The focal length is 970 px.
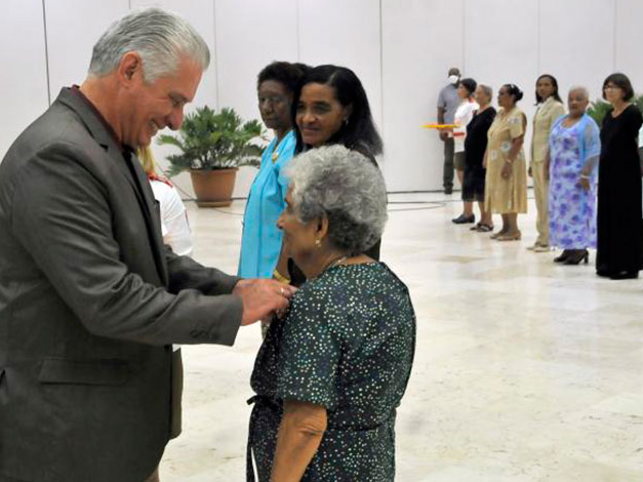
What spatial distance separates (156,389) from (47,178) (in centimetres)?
53

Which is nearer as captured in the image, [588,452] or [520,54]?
[588,452]

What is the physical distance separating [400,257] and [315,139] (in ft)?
21.7

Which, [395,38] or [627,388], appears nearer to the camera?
[627,388]

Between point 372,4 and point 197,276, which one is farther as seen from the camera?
point 372,4

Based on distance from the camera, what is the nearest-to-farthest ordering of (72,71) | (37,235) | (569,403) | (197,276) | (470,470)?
1. (37,235)
2. (197,276)
3. (470,470)
4. (569,403)
5. (72,71)

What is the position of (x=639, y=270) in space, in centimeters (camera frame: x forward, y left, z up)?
(874, -287, -26)

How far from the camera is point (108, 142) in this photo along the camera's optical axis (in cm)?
199

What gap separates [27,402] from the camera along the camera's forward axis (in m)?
1.93

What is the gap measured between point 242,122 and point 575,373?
12.6 m

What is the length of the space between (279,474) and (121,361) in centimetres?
40

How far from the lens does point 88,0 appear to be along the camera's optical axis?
53.4ft

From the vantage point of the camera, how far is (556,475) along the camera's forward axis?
153 inches

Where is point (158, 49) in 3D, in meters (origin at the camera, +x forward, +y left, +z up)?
(1.94, 0.33, 0.38)

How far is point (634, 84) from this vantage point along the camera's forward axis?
19.3 meters

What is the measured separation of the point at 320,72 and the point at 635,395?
8.53 ft

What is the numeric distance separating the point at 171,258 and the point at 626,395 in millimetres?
3299

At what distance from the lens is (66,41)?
1612 centimetres

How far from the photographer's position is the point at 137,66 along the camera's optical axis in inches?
76.6

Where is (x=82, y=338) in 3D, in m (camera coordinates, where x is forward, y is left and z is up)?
(1.94, 0.48, -0.19)

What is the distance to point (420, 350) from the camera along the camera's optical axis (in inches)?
236

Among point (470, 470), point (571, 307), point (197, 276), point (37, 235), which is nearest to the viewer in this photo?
point (37, 235)

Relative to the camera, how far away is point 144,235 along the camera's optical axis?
202cm
